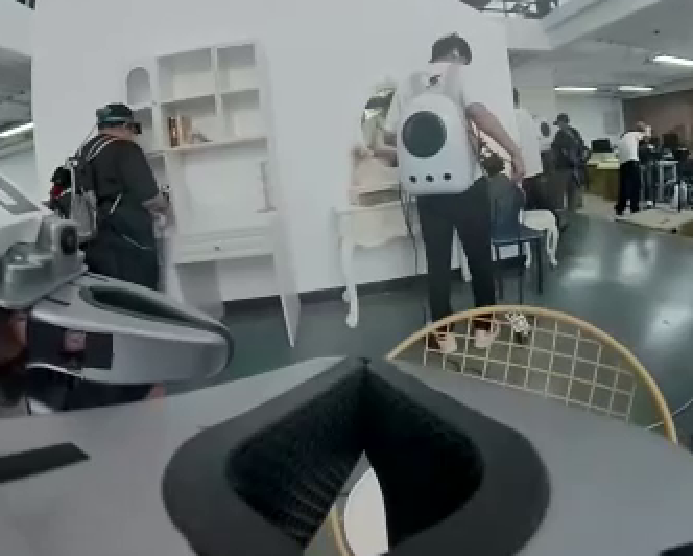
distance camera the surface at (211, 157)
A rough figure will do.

roughly 79in

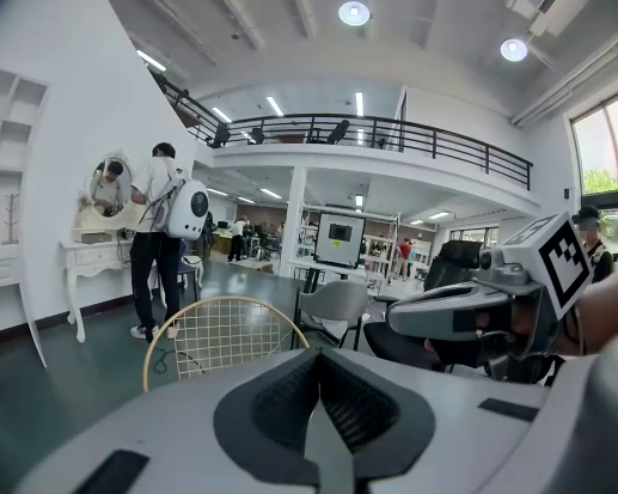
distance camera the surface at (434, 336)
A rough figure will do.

roughly 5in

